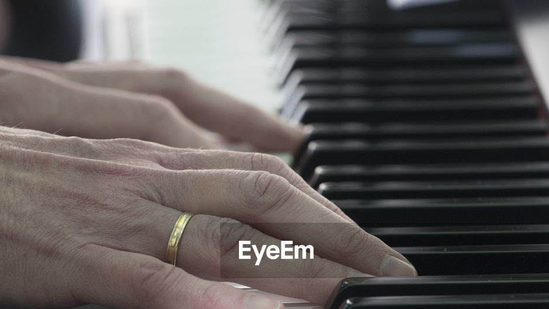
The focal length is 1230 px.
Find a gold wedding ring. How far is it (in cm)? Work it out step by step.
Location: (177, 237)
Edge pixels: (169, 263), (185, 212)
Size in the image = √((185 - 169)² + (263 - 212)²) = 53 px
Actual size ≈ 1.8 cm
Depth = focal length × actual size / size in the image = 1230 × 1.8 / 53 = 41.8 cm
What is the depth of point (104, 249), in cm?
41.8
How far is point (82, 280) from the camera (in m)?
0.420
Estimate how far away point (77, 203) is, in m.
0.426
